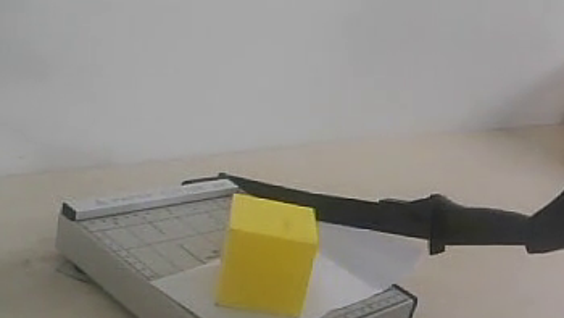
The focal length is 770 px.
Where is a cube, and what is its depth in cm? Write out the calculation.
Location: (266, 254)
Edge pixels: (259, 312), (279, 202)
Size in pixels = sqrt((279 - 259)^2 + (312 - 202)^2) = 112 px
Real size ≈ 8.0 cm
Depth = focal length * real size / size in pixels = 770 * 8.0 / 112 = 55.0 cm
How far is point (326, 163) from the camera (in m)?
0.946
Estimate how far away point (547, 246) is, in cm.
53.1
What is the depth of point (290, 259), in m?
0.525
